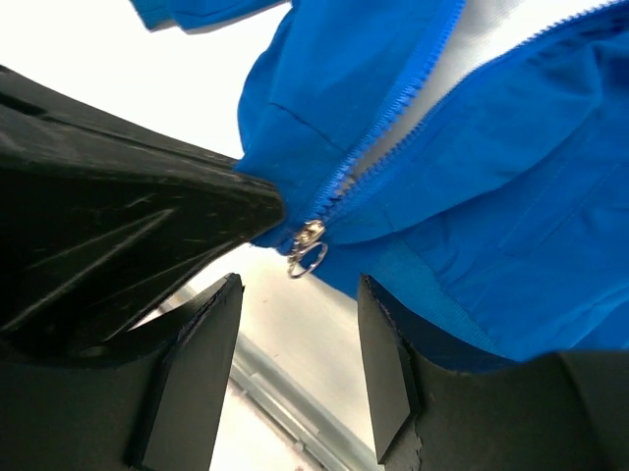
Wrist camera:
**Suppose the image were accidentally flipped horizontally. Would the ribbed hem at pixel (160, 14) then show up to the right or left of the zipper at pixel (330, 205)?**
right

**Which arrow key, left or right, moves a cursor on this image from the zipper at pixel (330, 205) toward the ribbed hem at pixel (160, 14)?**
left

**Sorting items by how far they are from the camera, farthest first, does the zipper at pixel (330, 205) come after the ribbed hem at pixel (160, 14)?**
yes

